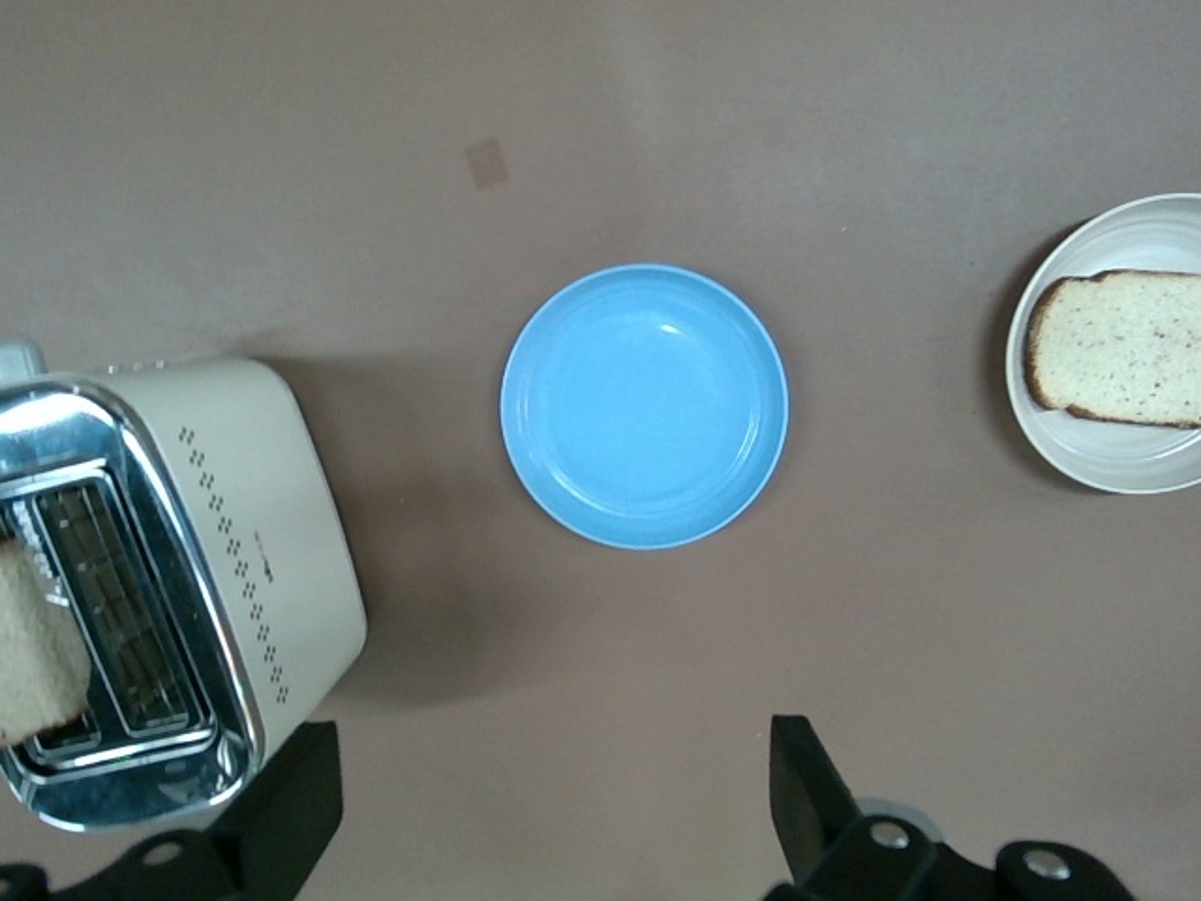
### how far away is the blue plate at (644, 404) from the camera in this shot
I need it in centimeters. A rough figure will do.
52 cm

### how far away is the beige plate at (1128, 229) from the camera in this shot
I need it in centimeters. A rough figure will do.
48 cm

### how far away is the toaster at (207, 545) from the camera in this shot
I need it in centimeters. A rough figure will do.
39 cm

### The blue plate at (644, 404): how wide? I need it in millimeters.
201 mm

